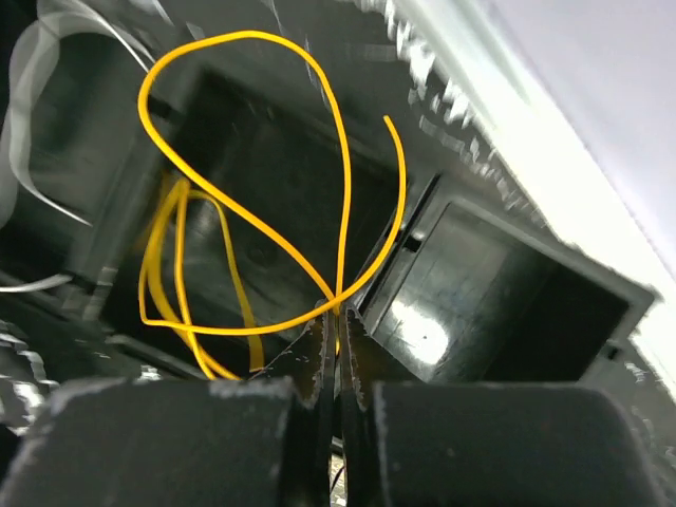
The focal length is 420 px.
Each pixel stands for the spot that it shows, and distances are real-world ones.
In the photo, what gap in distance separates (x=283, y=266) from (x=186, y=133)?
0.106 meters

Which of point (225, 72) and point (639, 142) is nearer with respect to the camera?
point (225, 72)

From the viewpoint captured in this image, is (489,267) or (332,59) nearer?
(332,59)

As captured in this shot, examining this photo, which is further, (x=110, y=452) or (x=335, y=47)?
(x=335, y=47)

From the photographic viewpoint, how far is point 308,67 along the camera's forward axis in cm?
24.7

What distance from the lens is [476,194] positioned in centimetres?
18.4

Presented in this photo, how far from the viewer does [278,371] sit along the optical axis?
0.085 metres

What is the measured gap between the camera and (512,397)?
0.034 meters

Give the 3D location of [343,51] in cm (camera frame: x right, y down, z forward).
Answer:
(0.1, -12.4, 24.6)

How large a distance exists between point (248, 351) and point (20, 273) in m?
0.144

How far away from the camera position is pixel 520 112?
256 mm

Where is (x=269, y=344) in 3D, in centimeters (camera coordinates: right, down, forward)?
(-4.9, 5.9, 28.2)

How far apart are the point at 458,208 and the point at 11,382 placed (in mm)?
323

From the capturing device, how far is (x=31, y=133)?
0.256 m

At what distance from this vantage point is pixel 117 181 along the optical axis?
0.184 m

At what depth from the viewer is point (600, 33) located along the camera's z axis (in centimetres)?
24.1
